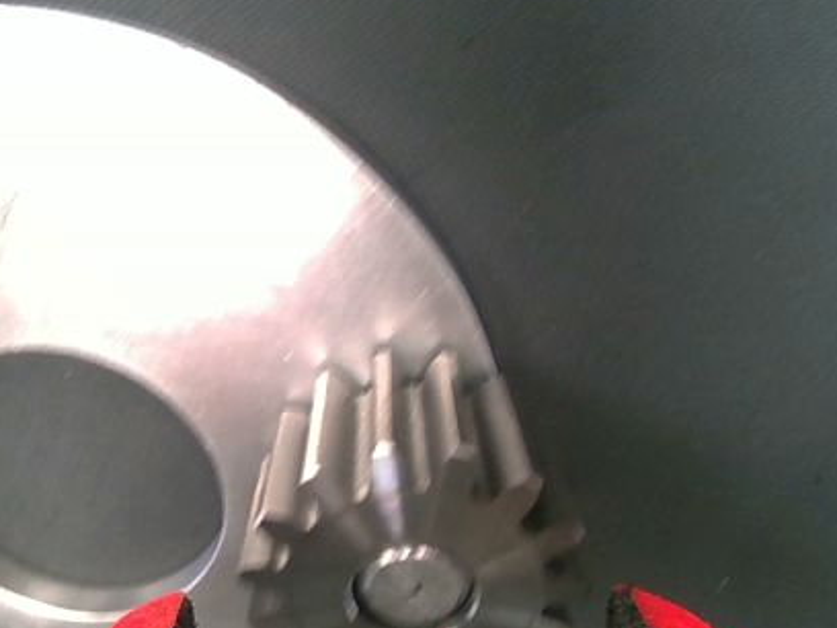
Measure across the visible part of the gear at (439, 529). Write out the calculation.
Physical size ≈ 3.7 cm
Endpoints: (255, 508), (573, 545)
Size in the image = √((573 - 255)² + (545 - 508)²) = 320 px
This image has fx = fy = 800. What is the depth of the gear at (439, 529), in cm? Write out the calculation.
Distance = focal length × physical size / size in the image = 800 × 3.7 / 320 = 9.2 cm
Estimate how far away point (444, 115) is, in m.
0.100
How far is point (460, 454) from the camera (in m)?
0.087
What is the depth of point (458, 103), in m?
0.099
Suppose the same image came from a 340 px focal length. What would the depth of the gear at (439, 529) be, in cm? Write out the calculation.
Distance = focal length × physical size / size in the image = 340 × 3.7 / 320 = 3.9 cm
